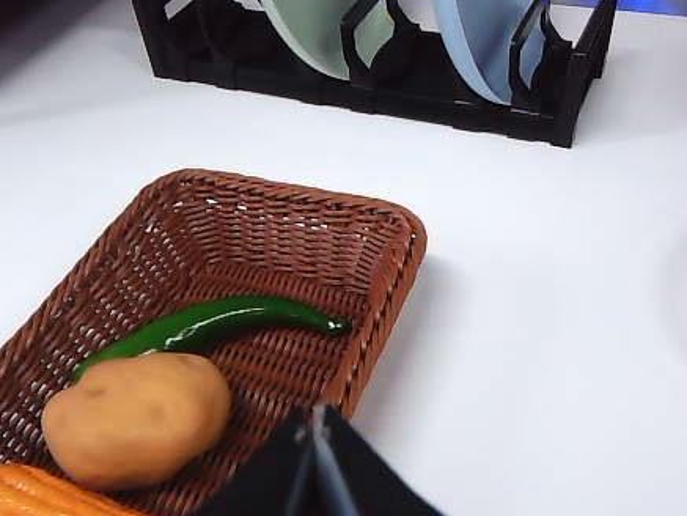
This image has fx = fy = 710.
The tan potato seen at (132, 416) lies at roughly 33.9 cm from the camera.
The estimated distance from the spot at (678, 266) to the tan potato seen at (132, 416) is 36.5 cm.
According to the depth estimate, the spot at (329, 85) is 66.0 cm from the camera.
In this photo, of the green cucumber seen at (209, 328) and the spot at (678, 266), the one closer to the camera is the green cucumber seen at (209, 328).
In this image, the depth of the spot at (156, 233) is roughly 47.3 cm.
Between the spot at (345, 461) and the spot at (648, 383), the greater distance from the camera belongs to the spot at (648, 383).
